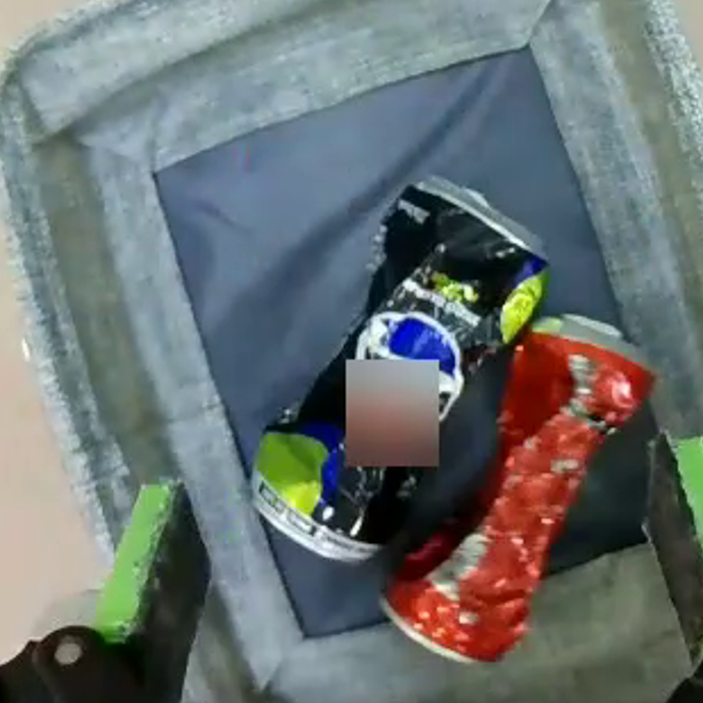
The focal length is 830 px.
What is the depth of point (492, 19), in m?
0.307
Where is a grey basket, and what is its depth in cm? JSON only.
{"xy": [71, 278], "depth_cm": 27.9}
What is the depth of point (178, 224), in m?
0.324
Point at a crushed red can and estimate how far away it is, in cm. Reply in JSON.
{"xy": [535, 483], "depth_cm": 26.6}
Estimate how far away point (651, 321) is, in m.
0.304
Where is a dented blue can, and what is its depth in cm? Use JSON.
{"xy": [410, 376], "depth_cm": 27.2}
